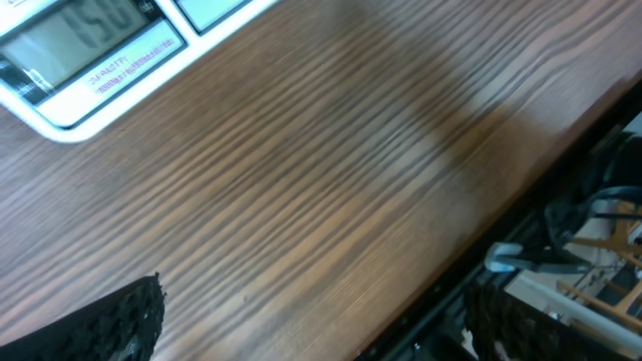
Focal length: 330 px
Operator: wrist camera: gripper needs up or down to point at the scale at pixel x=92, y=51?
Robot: Up.
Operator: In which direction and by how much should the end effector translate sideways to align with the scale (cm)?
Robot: 9.7 cm to the left.
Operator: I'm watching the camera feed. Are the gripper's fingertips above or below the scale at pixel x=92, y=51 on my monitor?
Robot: Below.
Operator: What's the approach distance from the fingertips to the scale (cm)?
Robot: 7.6 cm.
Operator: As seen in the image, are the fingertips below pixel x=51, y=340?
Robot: No.
